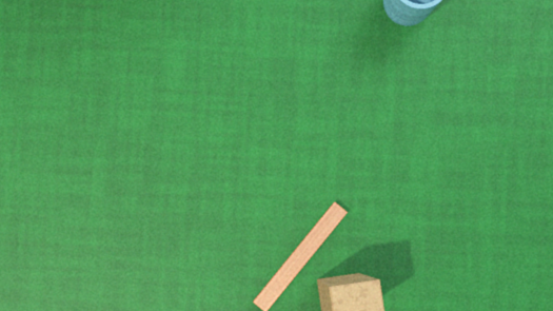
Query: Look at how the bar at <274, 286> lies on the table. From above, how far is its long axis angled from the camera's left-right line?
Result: 51°
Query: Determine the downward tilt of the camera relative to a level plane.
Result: 82°
